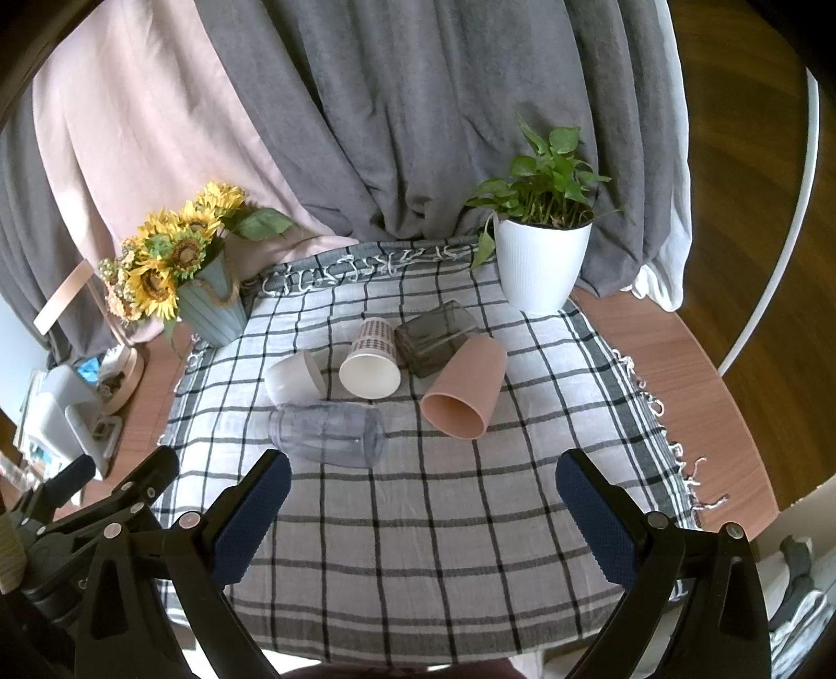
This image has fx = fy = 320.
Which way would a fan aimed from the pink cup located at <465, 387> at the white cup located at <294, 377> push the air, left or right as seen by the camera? left
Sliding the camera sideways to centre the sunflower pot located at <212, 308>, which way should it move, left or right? left
